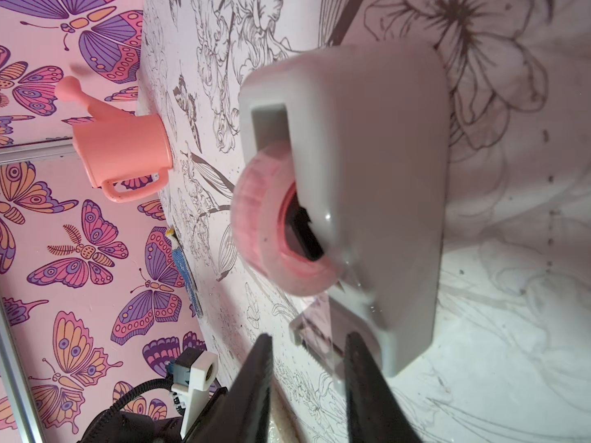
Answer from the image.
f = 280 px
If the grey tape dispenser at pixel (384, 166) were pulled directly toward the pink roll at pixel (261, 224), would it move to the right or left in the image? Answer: Left.
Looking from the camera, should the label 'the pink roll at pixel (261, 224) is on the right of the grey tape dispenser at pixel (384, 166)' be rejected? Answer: Yes.
